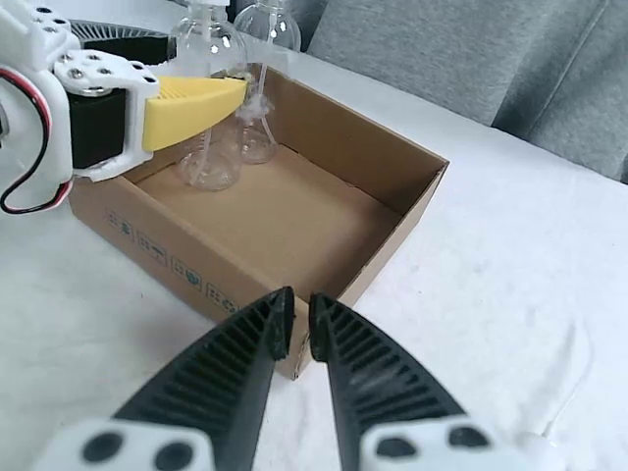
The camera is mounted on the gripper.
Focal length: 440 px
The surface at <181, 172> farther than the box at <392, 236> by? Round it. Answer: By about 5 cm.
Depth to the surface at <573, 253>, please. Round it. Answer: Depth: 36 cm.
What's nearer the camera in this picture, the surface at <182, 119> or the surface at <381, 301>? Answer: That would be the surface at <182, 119>.
